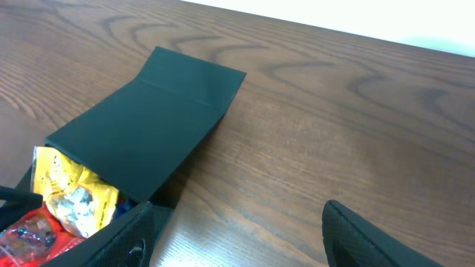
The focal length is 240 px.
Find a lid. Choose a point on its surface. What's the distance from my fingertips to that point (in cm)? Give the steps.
Where the fingertips would meet: pixel (234, 220), depth ≈ 9.5 cm
Lid: pixel (132, 137), depth ≈ 35.1 cm
Ahead = object depth - fingertip depth = 35.1 - 9.5 = 25.6 cm
Right of the fingertips ≈ -15.0 cm
Down from the fingertips ≈ -2.7 cm
Distance = sqrt(ahead^2 + right^2 + down^2) = sqrt(25.6^2 + (-15.0)^2 + (-2.7)^2) = 29.8 cm
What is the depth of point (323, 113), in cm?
35.3
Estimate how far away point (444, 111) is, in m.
0.32
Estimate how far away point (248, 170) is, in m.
0.35
